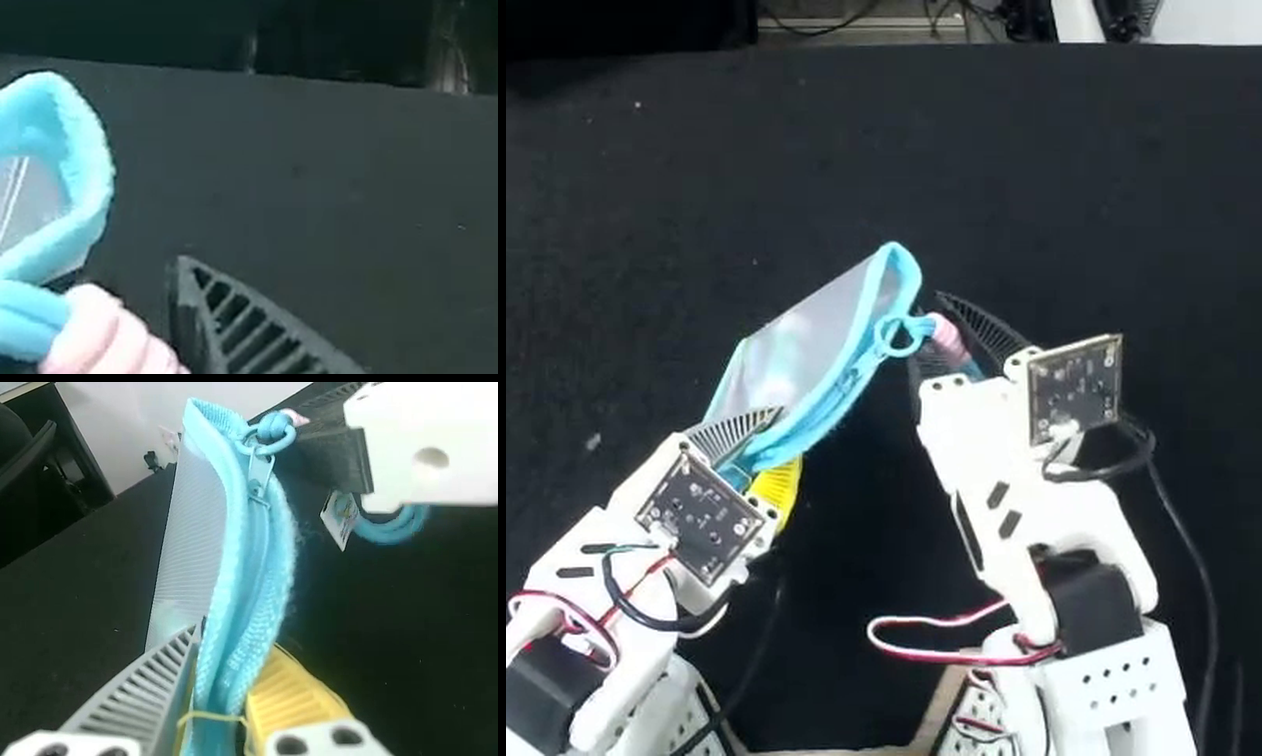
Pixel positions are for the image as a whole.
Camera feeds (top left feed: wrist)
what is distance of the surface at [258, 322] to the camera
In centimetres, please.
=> 11.9
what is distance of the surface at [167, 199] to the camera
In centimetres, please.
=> 37.8
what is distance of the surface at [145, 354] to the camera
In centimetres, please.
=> 11.5
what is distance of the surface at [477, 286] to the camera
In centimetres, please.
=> 33.6
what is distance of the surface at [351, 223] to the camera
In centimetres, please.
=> 36.4
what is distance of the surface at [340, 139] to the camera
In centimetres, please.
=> 40.7
